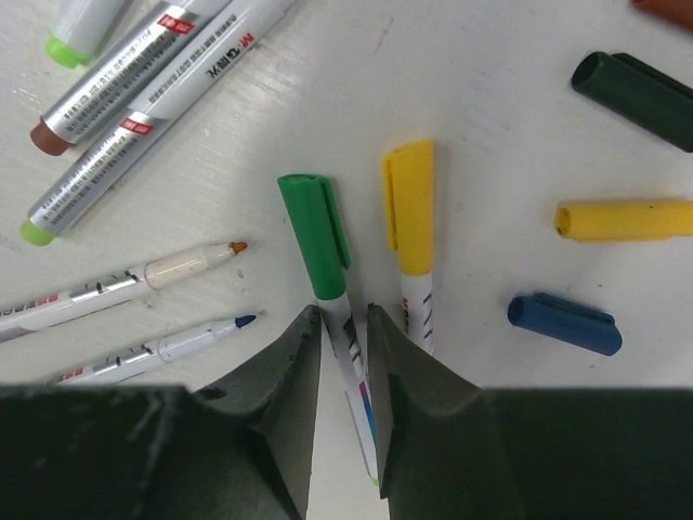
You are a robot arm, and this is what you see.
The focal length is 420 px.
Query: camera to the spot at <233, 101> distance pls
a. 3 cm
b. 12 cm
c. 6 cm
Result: b.
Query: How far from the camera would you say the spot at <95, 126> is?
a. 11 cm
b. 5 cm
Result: a.
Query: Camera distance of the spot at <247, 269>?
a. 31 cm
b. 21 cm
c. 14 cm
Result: c.
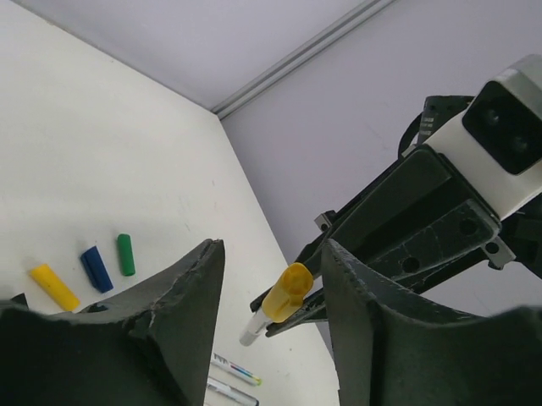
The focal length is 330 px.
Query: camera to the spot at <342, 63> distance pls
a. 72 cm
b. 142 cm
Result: a.
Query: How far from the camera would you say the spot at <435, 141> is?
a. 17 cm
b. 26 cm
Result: a.
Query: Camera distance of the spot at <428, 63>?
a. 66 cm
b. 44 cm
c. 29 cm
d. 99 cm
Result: a.
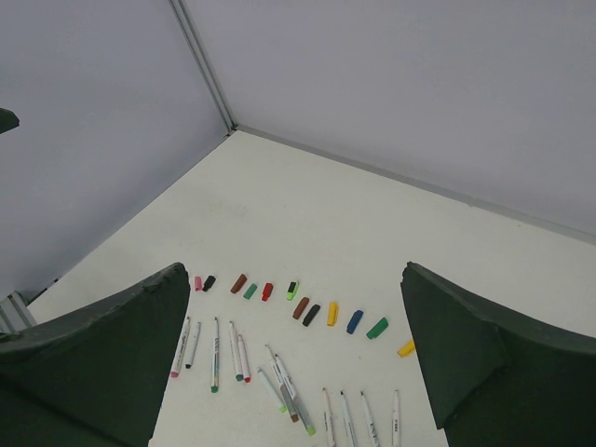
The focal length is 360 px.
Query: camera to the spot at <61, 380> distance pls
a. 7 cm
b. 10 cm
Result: a.
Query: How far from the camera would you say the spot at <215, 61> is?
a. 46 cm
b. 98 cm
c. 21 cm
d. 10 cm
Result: b.
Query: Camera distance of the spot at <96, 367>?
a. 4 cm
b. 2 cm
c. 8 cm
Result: c.
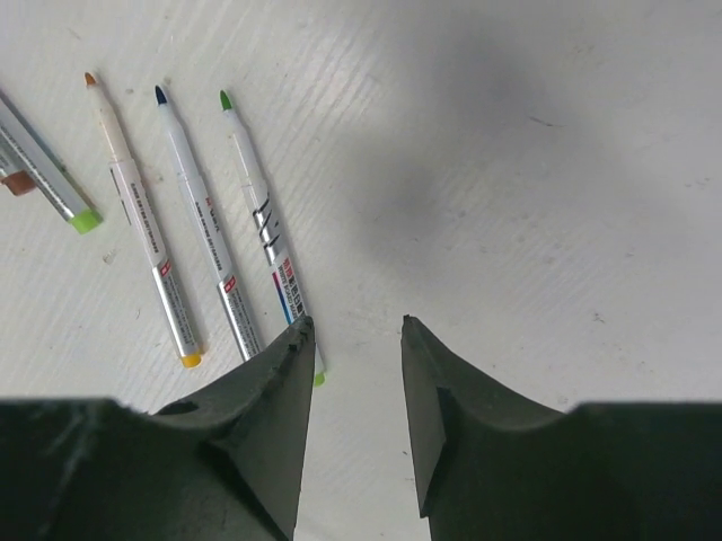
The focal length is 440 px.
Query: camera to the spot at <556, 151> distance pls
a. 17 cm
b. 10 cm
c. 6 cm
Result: a.
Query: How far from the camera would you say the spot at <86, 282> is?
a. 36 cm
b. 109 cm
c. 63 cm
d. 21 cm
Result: d.
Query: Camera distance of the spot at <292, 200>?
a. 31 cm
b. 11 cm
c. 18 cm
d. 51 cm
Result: c.
